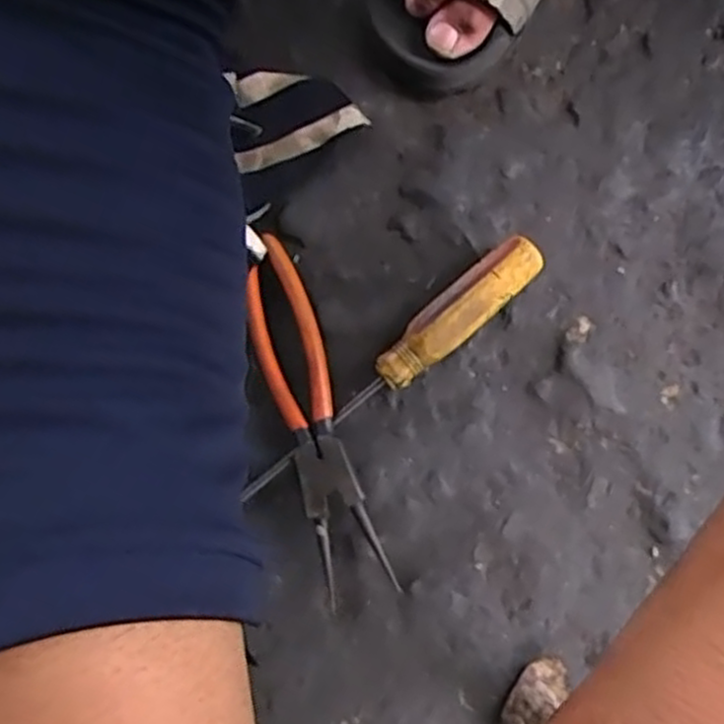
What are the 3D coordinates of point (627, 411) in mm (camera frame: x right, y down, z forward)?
(160, 30, 445)

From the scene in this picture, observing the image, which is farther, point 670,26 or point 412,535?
point 670,26

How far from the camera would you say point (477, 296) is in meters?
0.43

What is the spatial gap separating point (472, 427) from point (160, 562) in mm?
334

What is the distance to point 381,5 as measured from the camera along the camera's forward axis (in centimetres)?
48.8

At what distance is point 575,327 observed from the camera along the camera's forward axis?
46.0 cm

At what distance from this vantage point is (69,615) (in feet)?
0.39

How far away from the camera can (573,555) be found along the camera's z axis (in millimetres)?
437

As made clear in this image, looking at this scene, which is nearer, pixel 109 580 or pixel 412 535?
pixel 109 580

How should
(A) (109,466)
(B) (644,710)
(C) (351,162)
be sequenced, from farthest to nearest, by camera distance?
(C) (351,162), (A) (109,466), (B) (644,710)

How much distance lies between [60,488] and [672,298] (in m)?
0.41

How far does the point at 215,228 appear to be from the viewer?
0.616ft

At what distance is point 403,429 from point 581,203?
181mm

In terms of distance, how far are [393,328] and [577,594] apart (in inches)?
7.46

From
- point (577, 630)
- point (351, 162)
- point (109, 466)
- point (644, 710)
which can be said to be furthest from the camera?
point (351, 162)

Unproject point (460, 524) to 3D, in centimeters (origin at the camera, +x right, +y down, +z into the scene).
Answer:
(5.9, 9.5, 44.2)

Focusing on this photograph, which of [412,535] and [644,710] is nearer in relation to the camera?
[644,710]

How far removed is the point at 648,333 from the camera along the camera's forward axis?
1.493ft

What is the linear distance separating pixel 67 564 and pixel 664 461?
39.1 cm

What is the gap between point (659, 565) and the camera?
1.418ft

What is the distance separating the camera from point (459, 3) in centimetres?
46.6

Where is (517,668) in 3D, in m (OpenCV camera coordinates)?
(0.089, 0.174, 0.426)

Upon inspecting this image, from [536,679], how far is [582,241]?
260 mm
